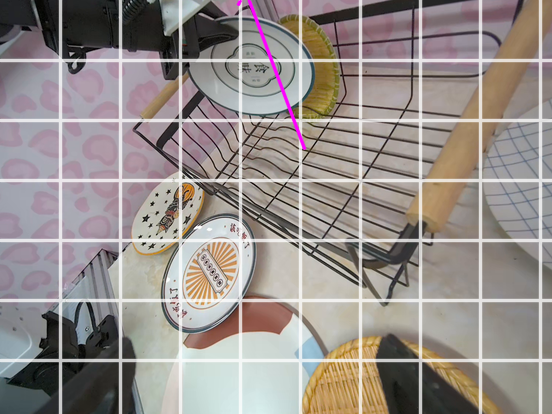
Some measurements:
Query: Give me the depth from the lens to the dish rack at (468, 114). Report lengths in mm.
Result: 156 mm
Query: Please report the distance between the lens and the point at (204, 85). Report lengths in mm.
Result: 378 mm
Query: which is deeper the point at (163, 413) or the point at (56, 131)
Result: the point at (56, 131)
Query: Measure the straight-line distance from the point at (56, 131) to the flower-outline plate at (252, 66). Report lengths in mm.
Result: 446 mm
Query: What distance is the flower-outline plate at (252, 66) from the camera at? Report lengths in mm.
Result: 368 mm
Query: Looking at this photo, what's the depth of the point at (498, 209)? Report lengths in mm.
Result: 296 mm
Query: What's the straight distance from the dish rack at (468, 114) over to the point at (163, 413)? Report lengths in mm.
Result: 458 mm
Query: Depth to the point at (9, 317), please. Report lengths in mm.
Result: 288 mm
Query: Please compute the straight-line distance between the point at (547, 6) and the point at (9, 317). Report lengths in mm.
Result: 583 mm
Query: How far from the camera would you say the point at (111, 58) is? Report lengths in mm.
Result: 497 mm
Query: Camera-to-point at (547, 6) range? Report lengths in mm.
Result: 171 mm
